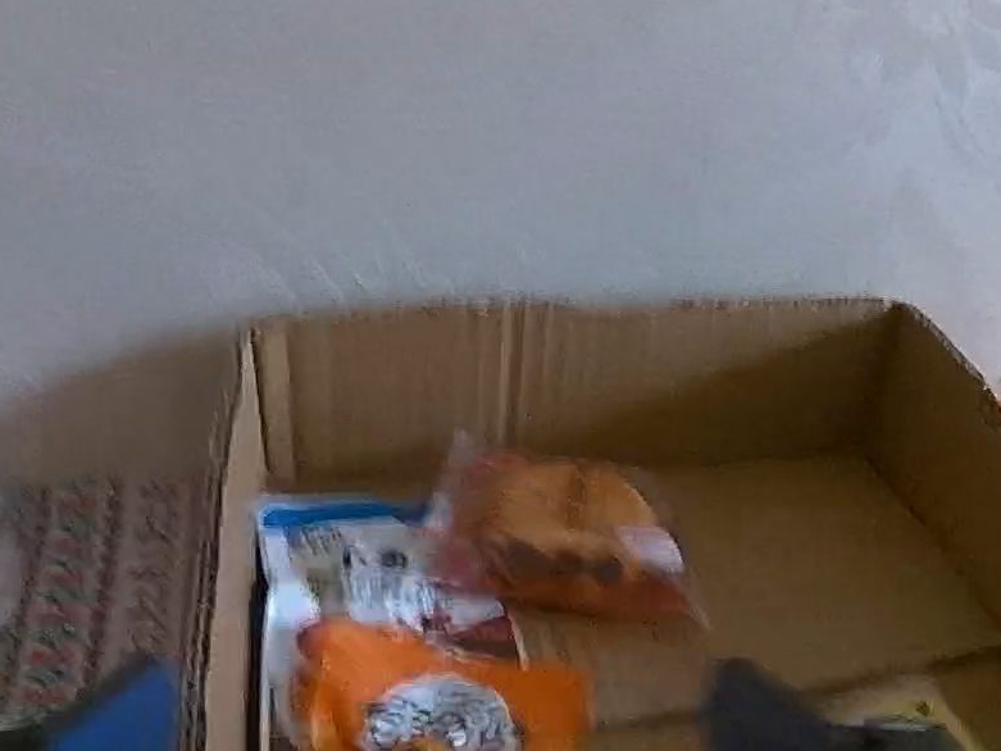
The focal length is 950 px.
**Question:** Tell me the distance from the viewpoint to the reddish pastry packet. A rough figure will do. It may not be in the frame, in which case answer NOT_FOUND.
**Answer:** 285 millimeters

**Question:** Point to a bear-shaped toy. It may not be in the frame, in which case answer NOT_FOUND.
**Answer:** NOT_FOUND

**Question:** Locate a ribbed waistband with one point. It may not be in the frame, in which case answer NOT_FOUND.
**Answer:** NOT_FOUND

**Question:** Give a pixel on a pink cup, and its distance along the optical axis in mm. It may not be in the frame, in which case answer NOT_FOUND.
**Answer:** NOT_FOUND

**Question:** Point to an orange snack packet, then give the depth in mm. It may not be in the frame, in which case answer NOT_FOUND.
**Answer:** (442,726), 226 millimeters

